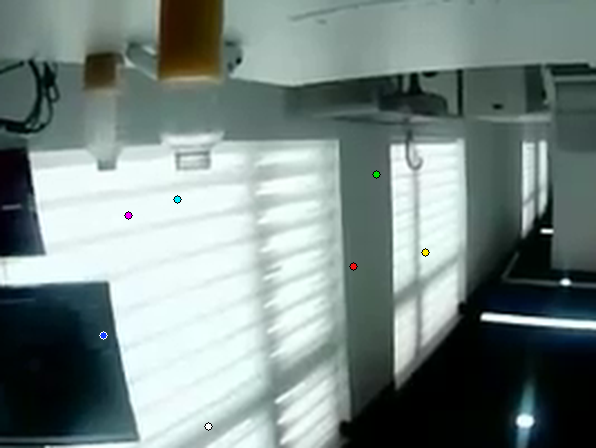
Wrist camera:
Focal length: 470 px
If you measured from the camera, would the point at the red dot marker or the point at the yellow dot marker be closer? The point at the red dot marker, I think.
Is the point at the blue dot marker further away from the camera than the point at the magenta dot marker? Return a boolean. False
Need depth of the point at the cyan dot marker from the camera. I'd say 1.66 m.
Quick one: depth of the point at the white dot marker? It's 1.84 m away.
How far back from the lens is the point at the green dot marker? It's 2.79 m away.
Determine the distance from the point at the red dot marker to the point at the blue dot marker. 1.89 m
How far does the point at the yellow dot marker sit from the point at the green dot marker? My estimate is 1.10 m.
